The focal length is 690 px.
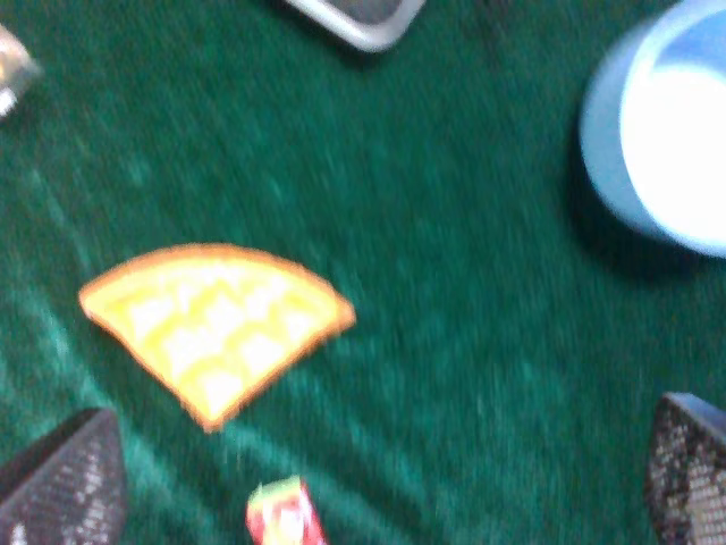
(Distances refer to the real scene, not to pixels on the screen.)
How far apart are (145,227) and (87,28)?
86 mm

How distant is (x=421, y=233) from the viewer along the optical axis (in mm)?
328

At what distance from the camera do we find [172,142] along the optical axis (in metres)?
0.30

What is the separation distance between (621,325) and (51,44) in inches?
11.54

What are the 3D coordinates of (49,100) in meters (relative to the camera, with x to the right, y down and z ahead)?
(-0.133, -0.073, 0.294)

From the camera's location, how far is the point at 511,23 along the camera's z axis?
31.9cm

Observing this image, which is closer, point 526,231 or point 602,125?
point 602,125

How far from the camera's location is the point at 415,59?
1.035 ft

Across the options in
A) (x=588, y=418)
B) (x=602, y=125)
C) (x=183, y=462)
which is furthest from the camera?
(x=588, y=418)

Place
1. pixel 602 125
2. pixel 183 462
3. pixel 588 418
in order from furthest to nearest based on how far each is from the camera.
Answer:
pixel 588 418 > pixel 183 462 > pixel 602 125

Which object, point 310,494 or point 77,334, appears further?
point 310,494

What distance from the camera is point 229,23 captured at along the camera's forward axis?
0.987ft

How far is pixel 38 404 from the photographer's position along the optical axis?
31.3cm

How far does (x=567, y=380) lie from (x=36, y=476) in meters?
0.30

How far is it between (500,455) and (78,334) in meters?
0.21

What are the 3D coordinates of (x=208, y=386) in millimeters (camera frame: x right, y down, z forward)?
(-69, 49, 303)

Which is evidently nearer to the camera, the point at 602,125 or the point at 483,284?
the point at 602,125

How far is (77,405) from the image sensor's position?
0.32 metres

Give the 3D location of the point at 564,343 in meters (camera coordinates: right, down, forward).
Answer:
(0.100, 0.035, 0.348)

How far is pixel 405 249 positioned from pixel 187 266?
100 mm

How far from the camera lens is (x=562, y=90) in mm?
328

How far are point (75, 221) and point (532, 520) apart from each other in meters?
0.27

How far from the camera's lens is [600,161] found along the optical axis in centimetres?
31.0
